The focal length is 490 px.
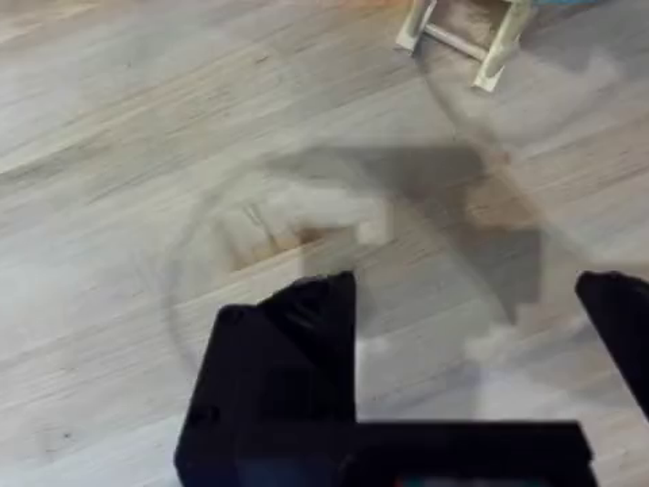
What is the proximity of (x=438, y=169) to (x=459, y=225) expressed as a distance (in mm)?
47

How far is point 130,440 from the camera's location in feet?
1.35

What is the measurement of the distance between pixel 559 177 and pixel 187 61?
0.31 metres

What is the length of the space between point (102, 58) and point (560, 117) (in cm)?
36.2

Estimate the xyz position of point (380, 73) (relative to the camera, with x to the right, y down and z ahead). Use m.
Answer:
(0.044, -0.133, 0.386)

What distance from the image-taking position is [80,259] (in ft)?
1.32

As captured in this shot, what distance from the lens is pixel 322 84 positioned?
388mm

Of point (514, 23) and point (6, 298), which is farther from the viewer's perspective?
point (6, 298)

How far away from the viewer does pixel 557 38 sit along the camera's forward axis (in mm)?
379

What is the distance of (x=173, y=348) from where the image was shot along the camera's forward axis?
40.5 cm

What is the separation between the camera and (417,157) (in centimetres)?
38.8

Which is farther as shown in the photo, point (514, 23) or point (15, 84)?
point (15, 84)

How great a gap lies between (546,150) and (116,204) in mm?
344

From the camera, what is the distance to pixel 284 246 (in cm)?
39.6

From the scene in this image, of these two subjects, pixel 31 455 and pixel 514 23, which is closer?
pixel 514 23

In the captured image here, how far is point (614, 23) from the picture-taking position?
376 mm

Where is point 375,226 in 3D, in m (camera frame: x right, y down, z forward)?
(0.041, -0.014, 0.393)

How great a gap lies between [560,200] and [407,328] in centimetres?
16.0

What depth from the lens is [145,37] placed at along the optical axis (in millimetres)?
392

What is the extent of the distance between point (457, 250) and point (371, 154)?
10.4cm

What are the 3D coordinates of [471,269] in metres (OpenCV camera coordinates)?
(0.119, 0.021, 0.391)
